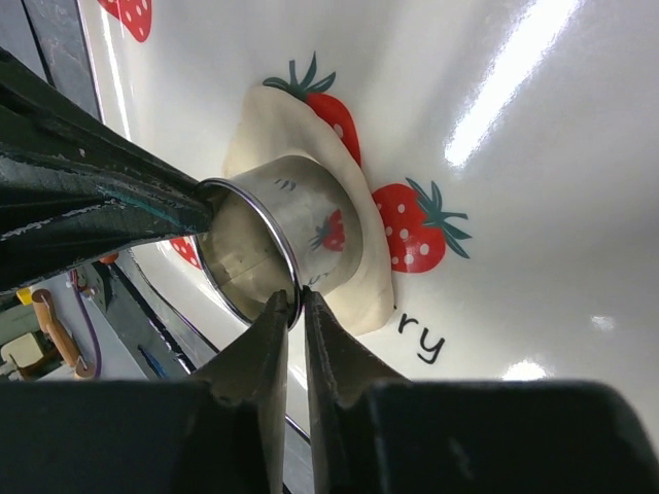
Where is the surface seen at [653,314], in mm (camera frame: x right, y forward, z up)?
(77, 111, -16)

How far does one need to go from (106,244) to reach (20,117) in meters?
0.053

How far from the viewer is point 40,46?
320mm

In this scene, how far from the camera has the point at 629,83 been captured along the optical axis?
0.096 m

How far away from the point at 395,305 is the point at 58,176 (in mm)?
122

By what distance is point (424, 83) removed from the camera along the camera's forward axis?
4.95 inches

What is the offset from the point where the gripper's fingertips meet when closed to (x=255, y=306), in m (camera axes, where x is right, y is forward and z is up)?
(-0.017, 0.017, -0.005)

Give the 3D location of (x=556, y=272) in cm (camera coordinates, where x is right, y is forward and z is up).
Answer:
(6.1, 12.3, -0.7)

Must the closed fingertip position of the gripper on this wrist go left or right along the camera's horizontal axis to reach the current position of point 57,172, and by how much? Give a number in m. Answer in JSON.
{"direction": "left", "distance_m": 0.069}

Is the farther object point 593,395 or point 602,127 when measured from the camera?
point 602,127

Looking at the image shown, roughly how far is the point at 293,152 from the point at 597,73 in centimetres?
10.0

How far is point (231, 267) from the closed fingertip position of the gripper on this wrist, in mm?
34

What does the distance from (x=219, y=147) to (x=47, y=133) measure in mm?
94

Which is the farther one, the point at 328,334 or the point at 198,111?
the point at 198,111

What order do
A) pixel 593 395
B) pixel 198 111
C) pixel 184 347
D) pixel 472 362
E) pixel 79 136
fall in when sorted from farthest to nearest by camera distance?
pixel 184 347
pixel 198 111
pixel 472 362
pixel 79 136
pixel 593 395

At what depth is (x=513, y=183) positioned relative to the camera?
121 mm

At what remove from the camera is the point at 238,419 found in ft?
0.143

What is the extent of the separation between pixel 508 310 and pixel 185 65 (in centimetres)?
16.9

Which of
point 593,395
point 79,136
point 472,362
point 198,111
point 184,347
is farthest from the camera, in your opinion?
point 184,347

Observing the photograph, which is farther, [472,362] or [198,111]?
[198,111]

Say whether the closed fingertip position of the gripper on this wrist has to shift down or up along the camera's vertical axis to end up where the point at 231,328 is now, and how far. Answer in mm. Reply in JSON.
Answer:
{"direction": "down", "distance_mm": 34}

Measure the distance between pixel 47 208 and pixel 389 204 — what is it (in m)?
0.110

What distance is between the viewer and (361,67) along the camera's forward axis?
13.7 centimetres

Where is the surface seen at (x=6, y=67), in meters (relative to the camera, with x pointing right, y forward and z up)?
(-0.089, 0.116, 0.049)

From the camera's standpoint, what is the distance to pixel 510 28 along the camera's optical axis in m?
0.106

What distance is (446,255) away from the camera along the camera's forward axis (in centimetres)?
14.5

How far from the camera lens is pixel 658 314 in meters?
0.110
